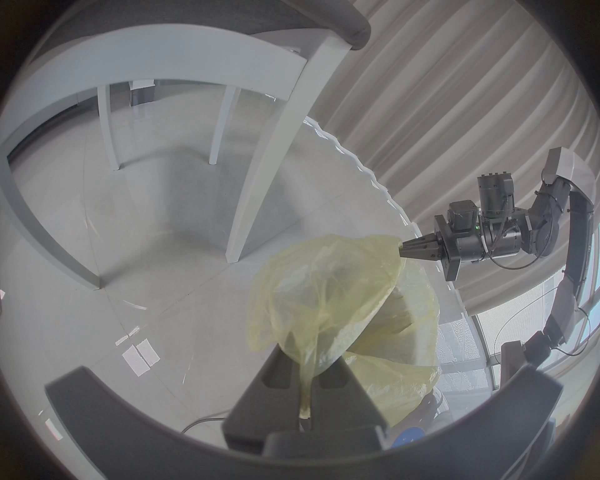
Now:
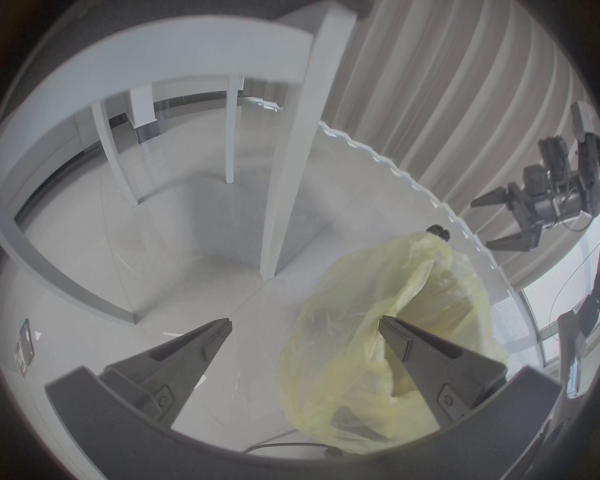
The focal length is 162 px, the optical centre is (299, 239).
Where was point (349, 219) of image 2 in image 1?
[319, 220]
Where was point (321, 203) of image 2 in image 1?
[296, 200]
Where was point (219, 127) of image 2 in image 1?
[214, 105]
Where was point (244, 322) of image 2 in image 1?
[204, 300]
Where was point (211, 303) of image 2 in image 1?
[175, 278]
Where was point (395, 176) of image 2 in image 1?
[373, 188]
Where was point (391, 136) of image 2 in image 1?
[378, 150]
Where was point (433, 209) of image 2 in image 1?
[402, 226]
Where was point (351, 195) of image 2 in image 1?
[326, 198]
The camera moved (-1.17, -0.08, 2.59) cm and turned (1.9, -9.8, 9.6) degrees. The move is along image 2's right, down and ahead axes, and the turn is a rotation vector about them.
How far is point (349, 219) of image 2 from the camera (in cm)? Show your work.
In image 1: (319, 220)
Lens distortion: small
Without the rotation = (319, 220) rotated by (-1.9, 9.8, -9.6) degrees = (345, 219)
Disparity in x = 345 − 349 = -4 px, too small to triangulate
Depth by eye ≈ 55.6 cm
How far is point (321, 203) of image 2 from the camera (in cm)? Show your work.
In image 1: (296, 200)
Lens distortion: small
Without the rotation = (296, 200) rotated by (-1.9, 9.8, -9.6) degrees = (318, 204)
Disparity in x = 318 − 321 = -3 px, too small to triangulate
Depth by eye ≈ 57.2 cm
